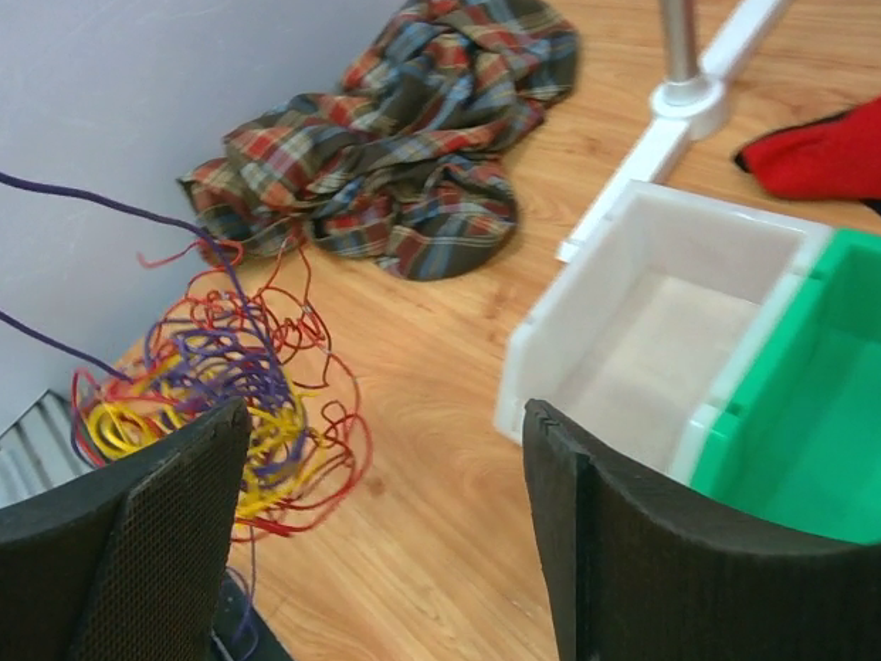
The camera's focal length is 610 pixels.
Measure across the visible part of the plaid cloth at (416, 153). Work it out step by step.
True size ≈ 33.9 cm
Opposite edges: (304, 236), (576, 36)
Apparent size = √((576 − 304)² + (236 − 36)²) = 338 px
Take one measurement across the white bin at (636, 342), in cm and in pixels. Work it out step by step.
True size ≈ 11.9 cm
Opposite edges: (562, 270), (742, 375)
Apparent size = √((742 − 562)² + (375 − 270)²) = 208 px
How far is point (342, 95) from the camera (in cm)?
62.7
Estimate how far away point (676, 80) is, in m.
0.482
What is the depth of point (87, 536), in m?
0.073
